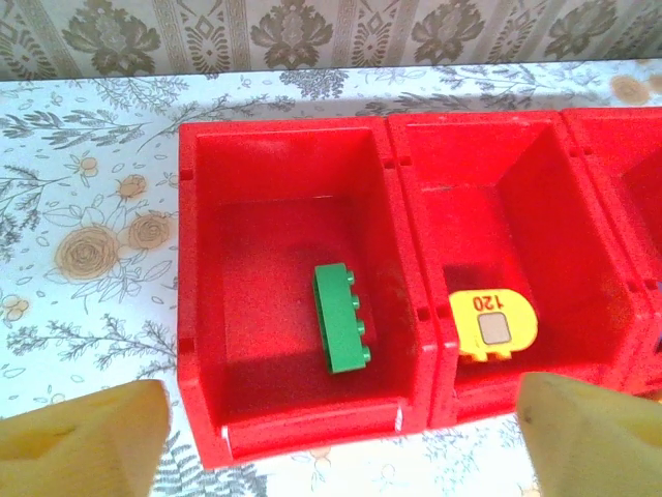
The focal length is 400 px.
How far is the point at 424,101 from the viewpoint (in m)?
0.358

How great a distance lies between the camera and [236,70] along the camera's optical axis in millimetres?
362

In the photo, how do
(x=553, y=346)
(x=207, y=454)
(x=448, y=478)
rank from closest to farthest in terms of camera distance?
(x=207, y=454), (x=448, y=478), (x=553, y=346)

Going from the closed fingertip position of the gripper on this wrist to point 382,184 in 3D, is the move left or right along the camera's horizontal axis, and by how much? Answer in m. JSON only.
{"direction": "right", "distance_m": 0.026}

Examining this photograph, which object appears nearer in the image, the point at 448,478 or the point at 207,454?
the point at 207,454

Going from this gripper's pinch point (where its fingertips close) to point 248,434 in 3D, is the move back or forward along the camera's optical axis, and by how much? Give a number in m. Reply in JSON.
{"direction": "forward", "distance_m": 0.112}

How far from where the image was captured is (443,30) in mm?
363

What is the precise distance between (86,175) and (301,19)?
20.8 centimetres

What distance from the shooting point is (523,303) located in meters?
0.254

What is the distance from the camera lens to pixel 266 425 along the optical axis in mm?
202

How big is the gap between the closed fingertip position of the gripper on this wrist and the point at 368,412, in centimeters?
12.9

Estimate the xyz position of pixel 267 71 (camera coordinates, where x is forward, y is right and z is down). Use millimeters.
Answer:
(352, -59, -155)

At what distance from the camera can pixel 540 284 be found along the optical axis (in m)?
0.284

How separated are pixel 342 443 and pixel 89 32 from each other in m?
0.344

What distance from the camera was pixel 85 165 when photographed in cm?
29.6

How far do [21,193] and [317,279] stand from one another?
221mm

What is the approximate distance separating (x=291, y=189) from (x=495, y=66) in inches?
9.88

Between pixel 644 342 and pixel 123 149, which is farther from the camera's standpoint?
pixel 123 149

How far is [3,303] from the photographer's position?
0.252 meters

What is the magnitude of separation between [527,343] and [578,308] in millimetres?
41

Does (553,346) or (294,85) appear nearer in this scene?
(553,346)

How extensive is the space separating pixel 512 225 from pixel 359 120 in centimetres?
15.1

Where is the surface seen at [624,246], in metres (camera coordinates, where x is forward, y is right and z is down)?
(0.227, 0.165, -0.001)

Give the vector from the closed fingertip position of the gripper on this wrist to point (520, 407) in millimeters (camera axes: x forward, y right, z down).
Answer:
(-1, 41, 2)

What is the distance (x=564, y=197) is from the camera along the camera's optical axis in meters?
0.256

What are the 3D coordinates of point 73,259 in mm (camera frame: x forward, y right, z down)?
(268, -175, 7)

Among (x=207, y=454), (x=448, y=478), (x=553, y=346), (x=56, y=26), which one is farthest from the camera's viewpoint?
(x=56, y=26)
